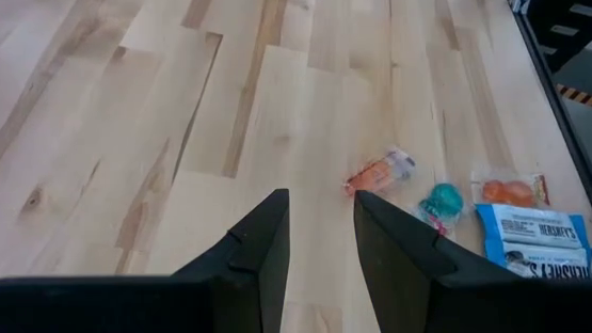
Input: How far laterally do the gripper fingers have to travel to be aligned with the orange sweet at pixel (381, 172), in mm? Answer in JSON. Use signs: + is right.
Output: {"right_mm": 64}
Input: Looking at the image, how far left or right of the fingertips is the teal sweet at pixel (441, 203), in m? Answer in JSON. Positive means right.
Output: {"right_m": 0.108}
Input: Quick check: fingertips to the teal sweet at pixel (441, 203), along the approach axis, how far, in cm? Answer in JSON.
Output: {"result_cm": 14.7}
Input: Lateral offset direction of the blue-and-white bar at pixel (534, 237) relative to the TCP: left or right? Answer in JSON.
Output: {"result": "right"}
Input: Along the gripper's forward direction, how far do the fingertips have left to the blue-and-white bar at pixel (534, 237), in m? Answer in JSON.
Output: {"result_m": 0.133}
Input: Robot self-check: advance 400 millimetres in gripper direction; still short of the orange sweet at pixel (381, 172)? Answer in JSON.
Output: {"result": false}
